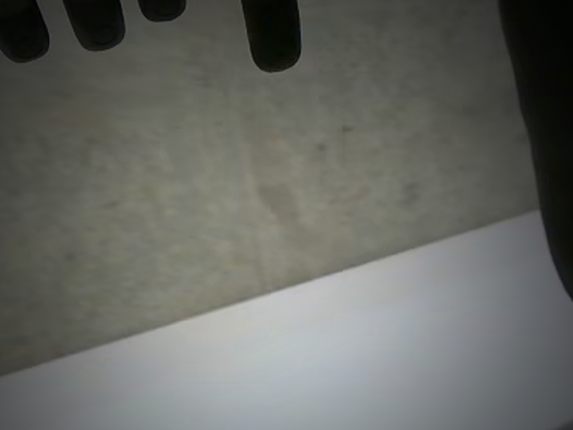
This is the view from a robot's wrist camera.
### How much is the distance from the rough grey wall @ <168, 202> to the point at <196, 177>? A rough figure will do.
Roughly 4 centimetres

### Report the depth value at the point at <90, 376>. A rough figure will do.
Roughly 53 centimetres

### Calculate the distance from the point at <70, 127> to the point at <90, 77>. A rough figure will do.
Roughly 6 centimetres

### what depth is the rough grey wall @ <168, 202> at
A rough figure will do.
Roughly 64 centimetres

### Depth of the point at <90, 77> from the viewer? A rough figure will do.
Roughly 60 centimetres

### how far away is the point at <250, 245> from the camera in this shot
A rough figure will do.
Roughly 68 centimetres

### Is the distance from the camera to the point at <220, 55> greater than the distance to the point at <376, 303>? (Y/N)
Y

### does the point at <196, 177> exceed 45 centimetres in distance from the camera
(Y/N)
Y

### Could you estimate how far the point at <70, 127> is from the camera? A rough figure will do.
Roughly 60 centimetres

